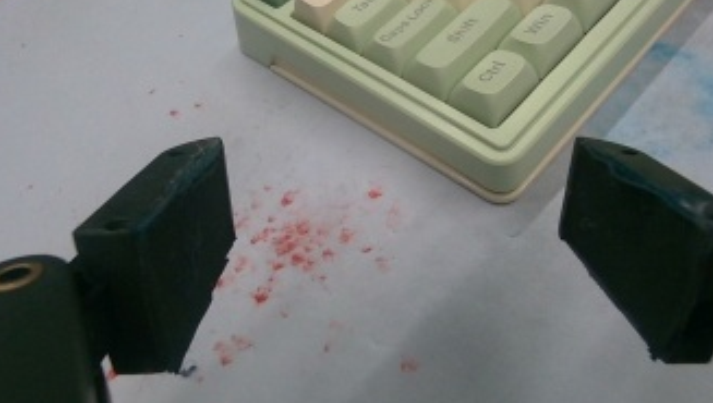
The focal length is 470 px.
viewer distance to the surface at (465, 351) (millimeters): 126
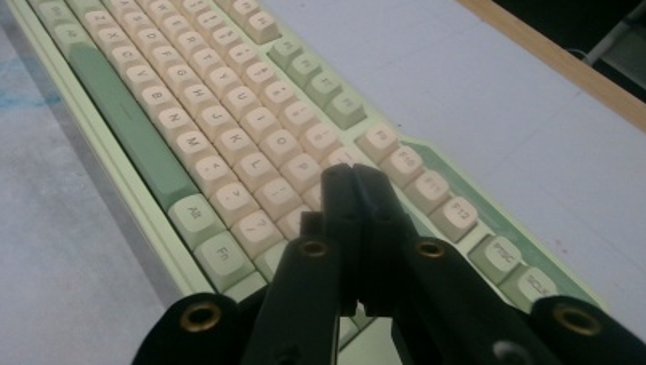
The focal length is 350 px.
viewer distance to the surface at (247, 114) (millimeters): 193
